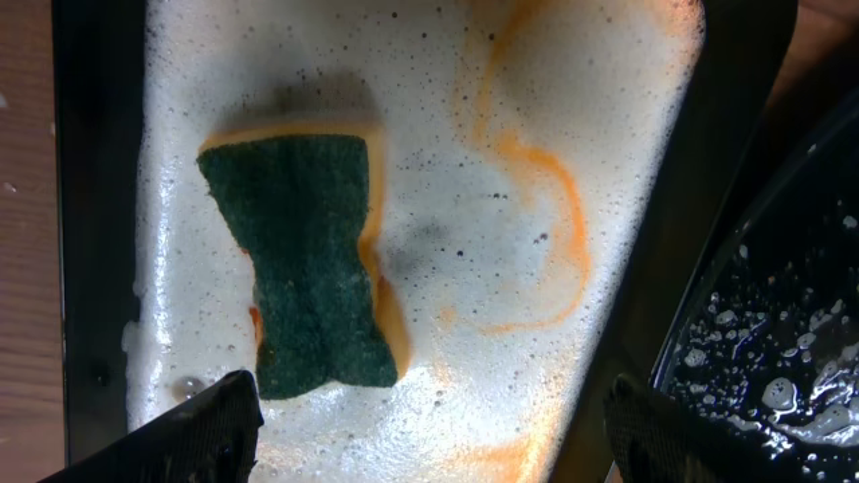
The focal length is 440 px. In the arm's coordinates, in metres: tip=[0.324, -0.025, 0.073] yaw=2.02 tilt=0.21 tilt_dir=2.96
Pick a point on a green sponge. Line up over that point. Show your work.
Green sponge: at (309, 262)
Going straight down, the gripper lands at: (405, 273)
Gap right in the picture ≈ -0.032 m
Gap up in the picture ≈ 0.014 m
Picture right, in the arm's axes = (cos(yaw), sin(yaw)) = (cos(2.02), sin(2.02)) = (-0.434, 0.901)
Picture up, in the arm's axes = (-sin(yaw), cos(yaw)) = (-0.901, -0.434)
Move = gap right × picture right + gap up × picture up = -0.032 × (-0.434, 0.901) + 0.014 × (-0.901, -0.434) = (0.001, -0.035) m
Target = tip + move = (0.324, -0.025) + (0.001, -0.035) = (0.325, -0.060) m
Length of the move = √(0.001² + (-0.035)²) = 0.035 m
Lined up already (within 0.02 m)? 0.035 ≥ 0.02, so no
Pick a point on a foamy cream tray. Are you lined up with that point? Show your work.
Foamy cream tray: at (564, 93)
Going straight down, the gripper lands at: (405, 273)
Gap right in the picture ≈ 0.057 m
Gap up in the picture ≈ 0.067 m
Picture right, in the arm's axes = (cos(yaw), sin(yaw)) = (cos(2.02), sin(2.02)) = (-0.434, 0.901)
Picture up, in the arm's axes = (-sin(yaw), cos(yaw)) = (-0.901, -0.434)
Move = gap right × picture right + gap up × picture up = 0.057 × (-0.434, 0.901) + 0.067 × (-0.901, -0.434) = (-0.085, 0.022) m
Target = tip + move = (0.324, -0.025) + (-0.085, 0.022) = (0.239, -0.003) m
Length of the move = √((-0.085)² + 0.022²) = 0.088 m
Lined up (within 0.02 m)? 0.088 ≥ 0.02, so no
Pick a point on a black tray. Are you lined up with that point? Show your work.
Black tray: at (102, 242)
Going straight down, the gripper lands at: (405, 273)
Gap right in the picture ≈ -0.109 m
Gap up in the picture ≈ 0.014 m
Picture right, in the arm's axes = (cos(yaw), sin(yaw)) = (cos(2.02), sin(2.02)) = (-0.434, 0.901)
Picture up, in the arm's axes = (-sin(yaw), cos(yaw)) = (-0.901, -0.434)
Move = gap right × picture right + gap up × picture up = -0.109 × (-0.434, 0.901) + 0.014 × (-0.901, -0.434) = (0.035, -0.104) m
Target = tip + move = (0.324, -0.025) + (0.035, -0.104) = (0.359, -0.129) m
Length of the move = √(0.035² + (-0.104)²) = 0.110 m
Lined up (within 0.02 m)? 0.110 ≥ 0.02, so no
